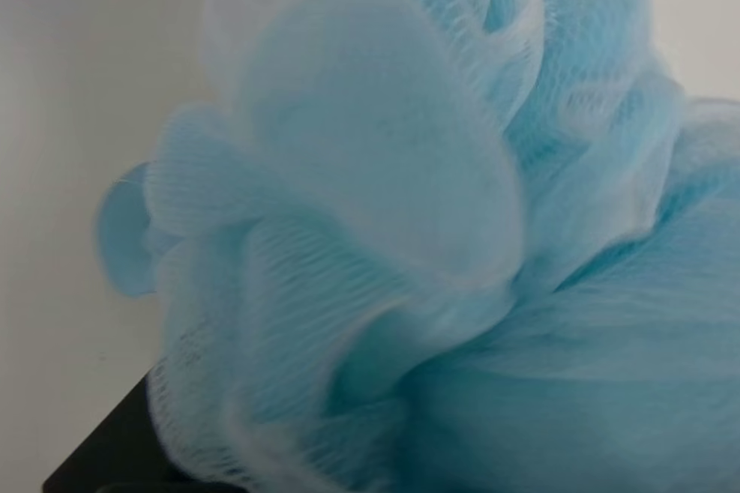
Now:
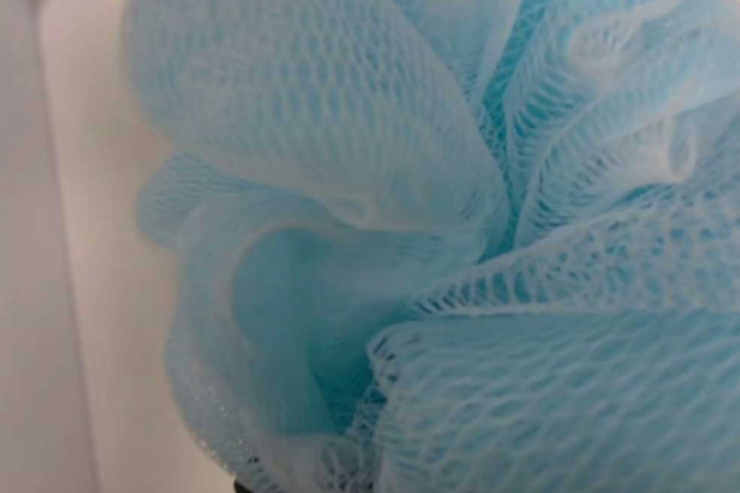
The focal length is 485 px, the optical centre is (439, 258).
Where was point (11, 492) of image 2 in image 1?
out of view
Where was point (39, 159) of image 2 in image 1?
out of view
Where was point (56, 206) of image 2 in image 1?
out of view
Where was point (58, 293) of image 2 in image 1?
out of view
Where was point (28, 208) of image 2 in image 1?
out of view
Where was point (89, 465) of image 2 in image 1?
out of view
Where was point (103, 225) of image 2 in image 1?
out of view
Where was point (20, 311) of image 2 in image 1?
out of view
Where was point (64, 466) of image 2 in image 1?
out of view
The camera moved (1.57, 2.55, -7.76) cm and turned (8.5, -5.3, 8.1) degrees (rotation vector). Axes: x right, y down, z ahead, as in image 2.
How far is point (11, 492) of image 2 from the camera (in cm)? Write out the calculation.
In image 1: out of view, so can't triangulate
Depth ≈ 21.0 cm
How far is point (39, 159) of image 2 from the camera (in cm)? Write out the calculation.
In image 1: out of view, so can't triangulate
Depth ≈ 24.2 cm
